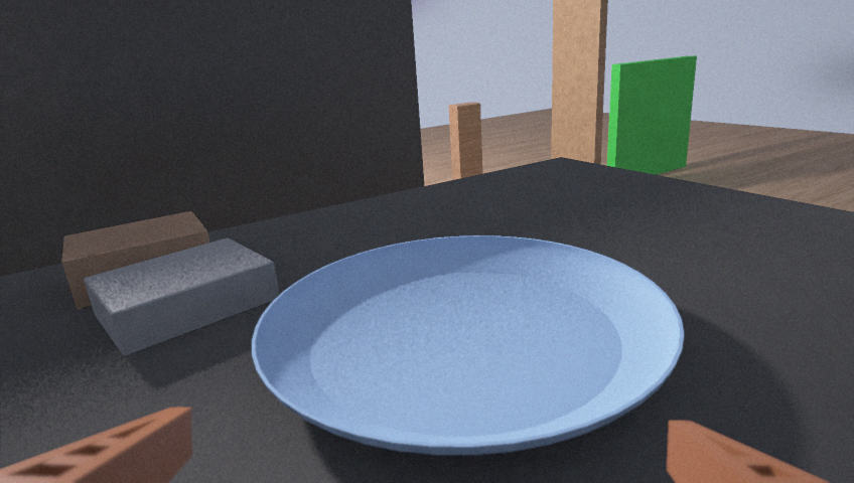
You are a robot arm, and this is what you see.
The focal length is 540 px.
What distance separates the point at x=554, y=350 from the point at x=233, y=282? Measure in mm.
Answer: About 179 mm.
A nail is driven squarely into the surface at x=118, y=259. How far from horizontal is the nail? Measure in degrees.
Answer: About 0 degrees.
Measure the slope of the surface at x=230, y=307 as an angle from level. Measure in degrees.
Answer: About 90 degrees.
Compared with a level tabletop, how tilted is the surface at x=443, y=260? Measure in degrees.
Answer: About 27 degrees.
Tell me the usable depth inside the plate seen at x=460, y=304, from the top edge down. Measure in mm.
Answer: About 16 mm.
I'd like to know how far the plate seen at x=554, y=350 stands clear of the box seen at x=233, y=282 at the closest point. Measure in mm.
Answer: About 27 mm.
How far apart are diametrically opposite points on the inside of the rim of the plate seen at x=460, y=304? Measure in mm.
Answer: About 190 mm.
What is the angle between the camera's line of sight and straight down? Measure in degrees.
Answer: About 70 degrees.
